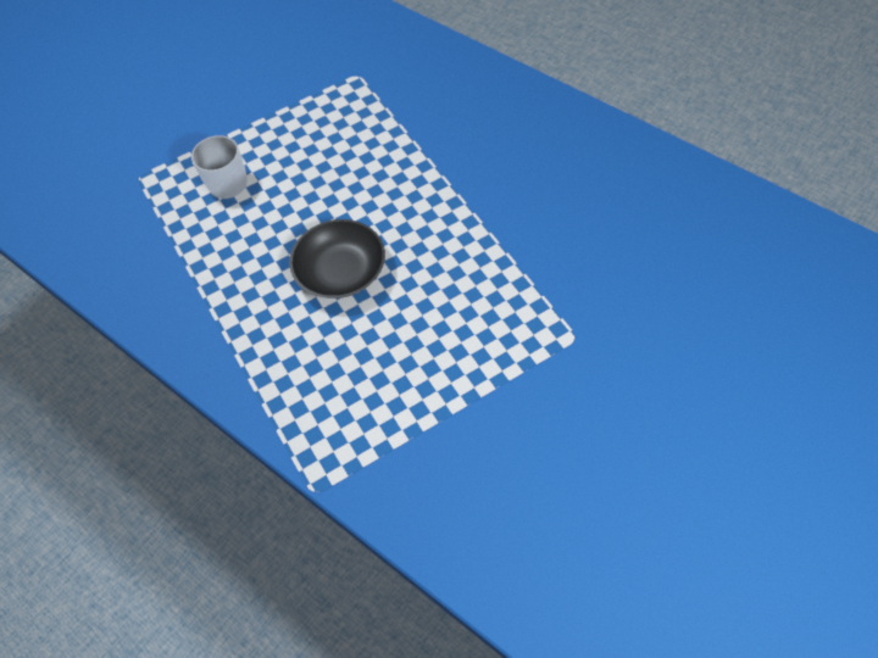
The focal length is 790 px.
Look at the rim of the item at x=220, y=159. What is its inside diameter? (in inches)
1.8 in
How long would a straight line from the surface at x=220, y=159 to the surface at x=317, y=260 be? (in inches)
7.0 in
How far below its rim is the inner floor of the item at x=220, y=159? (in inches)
1.7 in
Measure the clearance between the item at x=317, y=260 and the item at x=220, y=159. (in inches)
4.2 in
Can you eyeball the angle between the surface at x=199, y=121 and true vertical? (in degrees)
90°
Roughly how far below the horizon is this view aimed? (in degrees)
60°
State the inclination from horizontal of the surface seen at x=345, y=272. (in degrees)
0°
